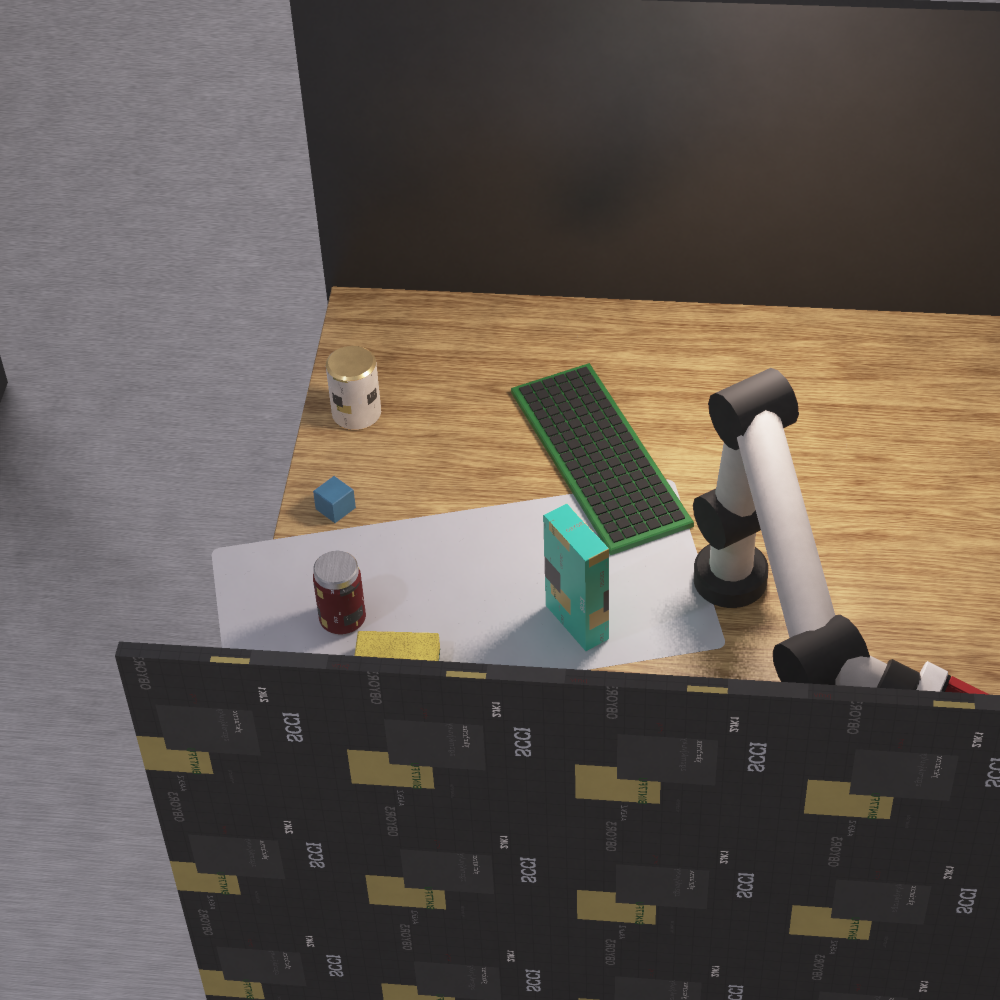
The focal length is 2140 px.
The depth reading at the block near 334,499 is 3.04 m.
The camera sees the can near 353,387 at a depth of 3.12 m.
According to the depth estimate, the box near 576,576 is 2.80 m from the camera.
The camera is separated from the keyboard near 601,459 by 3.11 m.
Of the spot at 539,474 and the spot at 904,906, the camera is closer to the spot at 904,906.
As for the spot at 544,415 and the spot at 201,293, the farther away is the spot at 201,293.
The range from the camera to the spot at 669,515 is 3.04 m.
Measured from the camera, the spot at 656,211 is 3.23 m away.
